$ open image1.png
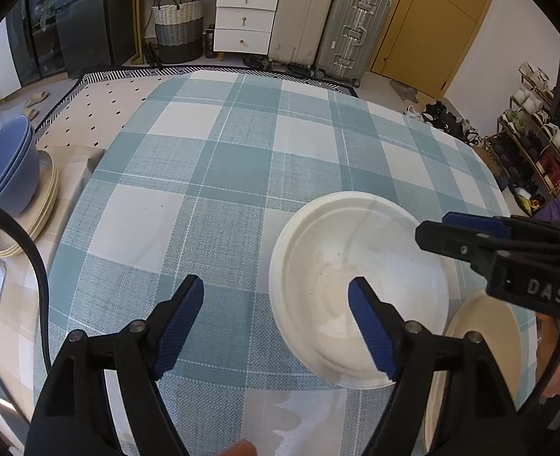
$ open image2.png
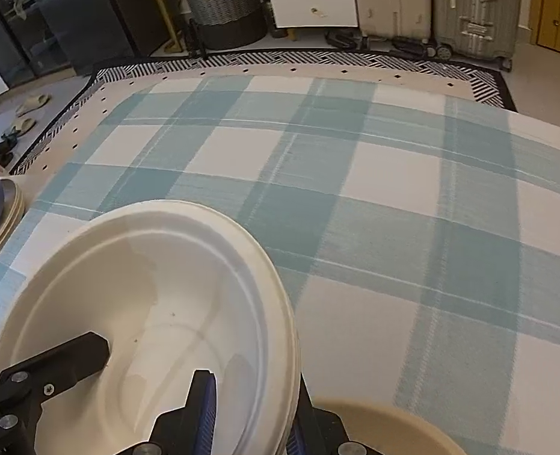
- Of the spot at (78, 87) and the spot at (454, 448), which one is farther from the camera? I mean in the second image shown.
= spot at (78, 87)
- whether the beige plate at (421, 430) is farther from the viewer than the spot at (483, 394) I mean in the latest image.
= no
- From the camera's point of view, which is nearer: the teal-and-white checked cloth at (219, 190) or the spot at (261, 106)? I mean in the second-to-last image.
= teal-and-white checked cloth at (219, 190)
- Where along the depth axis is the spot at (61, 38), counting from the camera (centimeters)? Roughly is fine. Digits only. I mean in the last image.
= 180
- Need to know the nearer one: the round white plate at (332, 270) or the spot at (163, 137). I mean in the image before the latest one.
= round white plate at (332, 270)
